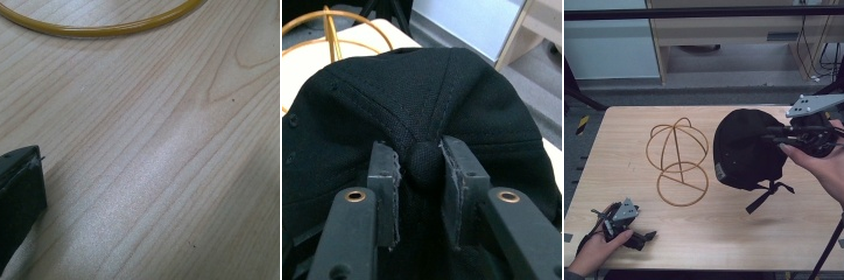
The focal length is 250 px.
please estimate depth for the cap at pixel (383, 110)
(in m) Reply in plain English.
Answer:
Approximately 0.105 meters.
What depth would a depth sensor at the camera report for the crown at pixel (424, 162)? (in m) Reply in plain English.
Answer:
I'd say 0.094 meters.
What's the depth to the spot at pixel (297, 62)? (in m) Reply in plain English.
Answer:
About 0.572 meters from the camera.
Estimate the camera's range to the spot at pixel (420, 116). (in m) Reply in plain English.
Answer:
Around 0.107 meters.
